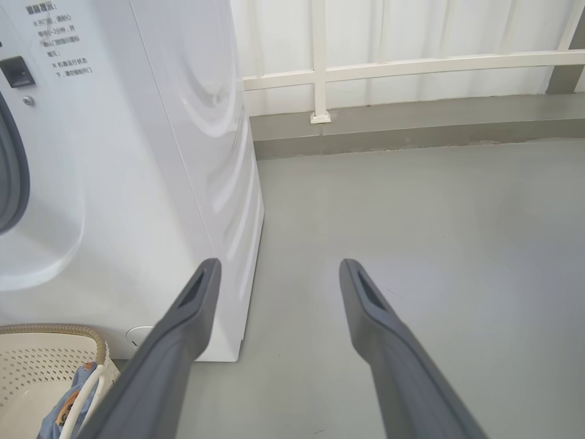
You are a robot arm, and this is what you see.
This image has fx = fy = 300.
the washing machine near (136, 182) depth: 26.0 cm
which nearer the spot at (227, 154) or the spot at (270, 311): The spot at (227, 154)
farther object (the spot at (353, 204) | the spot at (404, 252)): The spot at (353, 204)
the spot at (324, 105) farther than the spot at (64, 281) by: 69.4 cm
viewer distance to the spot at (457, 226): 70.2 cm
